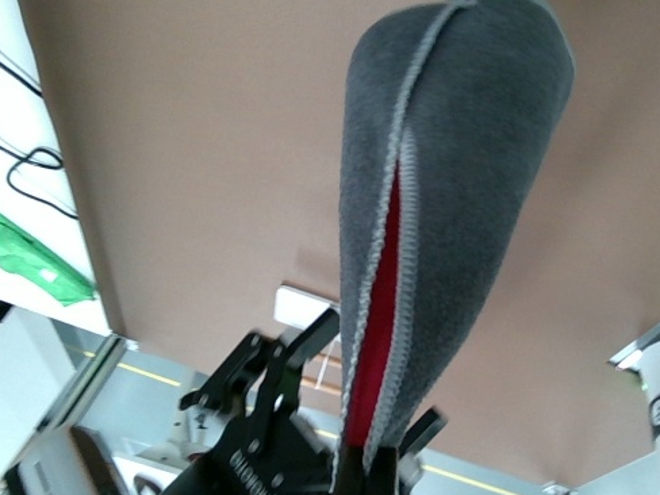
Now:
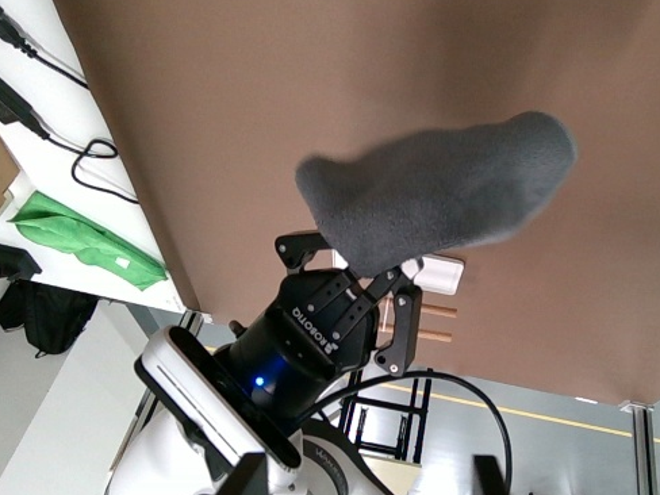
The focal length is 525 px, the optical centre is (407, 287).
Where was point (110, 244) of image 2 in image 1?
[37, 254]
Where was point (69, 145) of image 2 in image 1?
[9, 148]
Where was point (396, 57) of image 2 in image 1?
hidden
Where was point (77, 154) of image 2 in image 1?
[17, 159]
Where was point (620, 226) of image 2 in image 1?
[564, 316]
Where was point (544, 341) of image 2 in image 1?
[478, 415]
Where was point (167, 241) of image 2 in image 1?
[102, 262]
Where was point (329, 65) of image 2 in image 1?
[301, 120]
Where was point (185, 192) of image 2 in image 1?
[130, 216]
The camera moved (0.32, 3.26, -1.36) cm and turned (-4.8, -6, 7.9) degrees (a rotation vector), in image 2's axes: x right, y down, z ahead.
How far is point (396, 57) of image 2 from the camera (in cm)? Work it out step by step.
Match in image 1: hidden, so can't triangulate
Depth ≈ 61.8 cm
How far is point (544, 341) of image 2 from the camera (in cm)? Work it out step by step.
Match in image 1: (478, 415)
Lens distortion: small
Corrected for the turn = (478, 415) rotated by (4.8, 6, -7.9) degrees = (547, 357)
Disparity in y = 357 - 341 = 16 px
Pixels from centre = 357 - 287 = 70 px
Depth = (focal length * move down - pixels from centre * move ahead) / disparity = (525 * 3.26 - 70 * (-1.36)) / 16 = (1711.5 - (-95.2)) / 16 = 1806.7 / 16 = 112.9 cm
